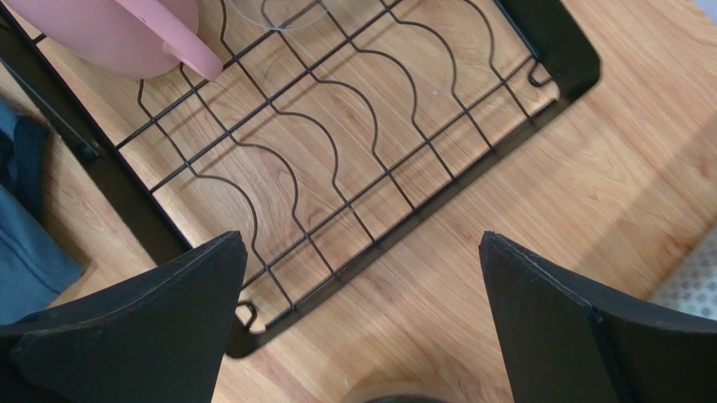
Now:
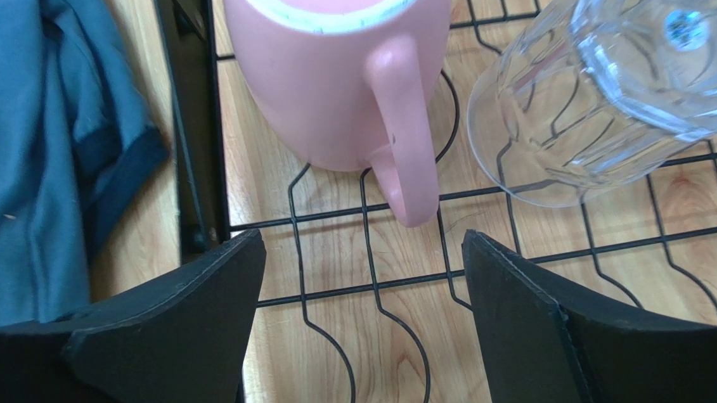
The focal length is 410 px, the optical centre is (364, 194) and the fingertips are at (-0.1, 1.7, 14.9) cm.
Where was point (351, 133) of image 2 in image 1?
[139, 37]
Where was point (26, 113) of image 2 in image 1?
out of view
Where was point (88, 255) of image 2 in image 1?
[36, 218]
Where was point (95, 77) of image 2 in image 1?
out of view
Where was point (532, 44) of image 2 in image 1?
out of view
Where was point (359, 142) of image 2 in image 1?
[151, 41]
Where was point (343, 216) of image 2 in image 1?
[186, 102]
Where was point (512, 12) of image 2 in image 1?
out of view
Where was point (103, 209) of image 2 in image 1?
[26, 187]
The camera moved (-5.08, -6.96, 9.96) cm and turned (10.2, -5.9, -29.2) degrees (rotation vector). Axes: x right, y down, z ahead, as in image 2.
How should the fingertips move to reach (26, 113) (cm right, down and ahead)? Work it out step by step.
In image 1: out of view, so can't triangulate
Estimated depth ≈ 19.8 cm
Right of the camera ≈ -16.6 cm
Down from the camera ≈ -4.0 cm
From the fingertips = (right, down, depth) − fingertips = (-16.6, -4.0, 19.8) − (-0.1, 1.7, 14.9) = (-16.5, -5.7, 4.9) cm
Would the fingertips close on that exact spot? no
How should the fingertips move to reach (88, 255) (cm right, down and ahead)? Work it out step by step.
In image 1: (36, 218)
Lens distortion: small
Without the rotation = (36, 218) rotated by (-10.2, 5.9, 29.2) degrees = (111, 143)
Parallax in y = 143 − 255 = -112 px
Pixels from centre = 143 − 194 = -51 px
Depth = (focal length × move down − pixels from centre × move ahead) / parallax = (410 × (-6.96) − (-51) × 9.96) / (-112) = (-2853.6 − (-507.96)) / (-112) = -2345.64 / (-112) = 20.9 cm
Right of the camera = (x − centre x) × depth / focal length = (88 − 364) × 20.9 / 410 = -14.1 cm
Down from the camera = (y − centre y) × depth / focal length = (255 − 194) × 20.9 / 410 = 3.1 cm
From the fingertips = (right, down, depth) − fingertips = (-14.1, 3.1, 20.9) − (-0.1, 1.7, 14.9) = (-14.0, 1.4, 6.0) cm
Would the fingertips close on that exact spot? no
